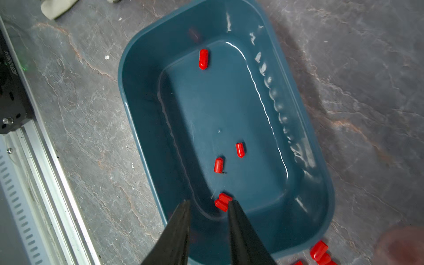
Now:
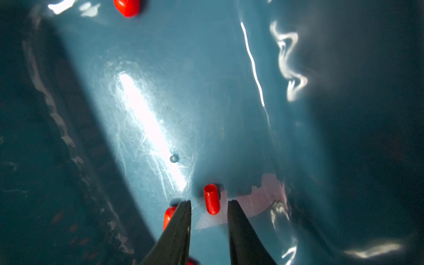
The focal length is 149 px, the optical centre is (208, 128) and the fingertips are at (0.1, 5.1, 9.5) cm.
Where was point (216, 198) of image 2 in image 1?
[242, 148]
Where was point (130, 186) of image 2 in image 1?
[195, 148]
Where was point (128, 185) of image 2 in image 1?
[194, 148]
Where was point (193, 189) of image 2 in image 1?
[229, 146]
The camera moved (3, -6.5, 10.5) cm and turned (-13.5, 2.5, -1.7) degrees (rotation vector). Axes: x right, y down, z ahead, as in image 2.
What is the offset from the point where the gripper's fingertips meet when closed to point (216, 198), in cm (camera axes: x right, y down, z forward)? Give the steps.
Same point in image 1: (242, 148)
Lens distortion: small
Without the rotation = (242, 148) rotated by (13.5, -2.5, 1.7) degrees = (235, 114)
Disparity in y = 114 - 198 = -84 px
Pixels from centre = 114 - 128 = -14 px
Depth = (focal length * move down - pixels from centre * move ahead) / disparity = (149 * (-6.5) - (-14) * 10.5) / (-84) = (-968.5 - (-147)) / (-84) = -821.5 / (-84) = 9.8 cm
Right of the camera ~ 0.5 cm
Down from the camera ~ 4.3 cm
Offset = (right, down, depth) - fingertips = (0.5, 4.3, 9.8) - (0.1, 5.1, 9.5) = (0.4, -0.8, 0.3) cm
Between the fingers? maybe
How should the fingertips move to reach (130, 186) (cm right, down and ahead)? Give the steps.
Same point in image 1: (195, 148)
Lens distortion: small
Without the rotation = (195, 148) rotated by (13.5, -2.5, 1.7) degrees = (188, 112)
Disparity in y = 112 - 186 = -74 px
Pixels from centre = 112 - 128 = -16 px
Depth = (focal length * move down - pixels from centre * move ahead) / disparity = (149 * (-6.5) - (-16) * 10.5) / (-74) = (-968.5 - (-168)) / (-74) = -800.5 / (-74) = 10.8 cm
Right of the camera ~ -5.7 cm
Down from the camera ~ 3.9 cm
Offset = (right, down, depth) - fingertips = (-5.7, 3.9, 10.8) - (0.1, 5.1, 9.5) = (-5.8, -1.2, 1.3) cm
Between the fingers? no
